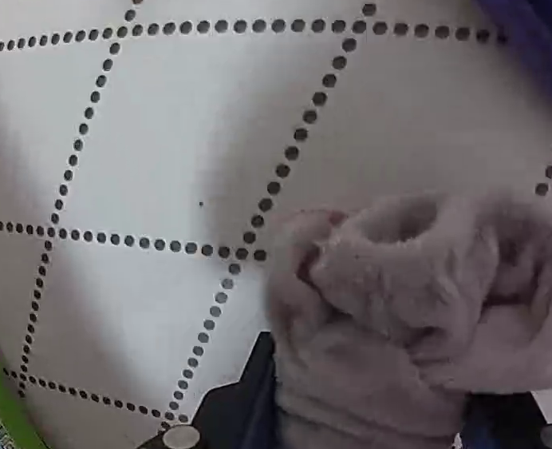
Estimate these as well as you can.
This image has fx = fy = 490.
Which one is more distant from the lens: point <4, 438> or point <412, 176>? Answer in a sentence.
Of point <4, 438> and point <412, 176>, the one farther from the camera is point <4, 438>.
Report the depth value at point <507, 39>. No need to be exact. Answer in a sentence.
The depth of point <507, 39> is 10 cm.
Estimate how far from the lens point <116, 105> is. No need to be exact. Answer in a sentence.
Point <116, 105> appears at a camera distance of 12 cm.
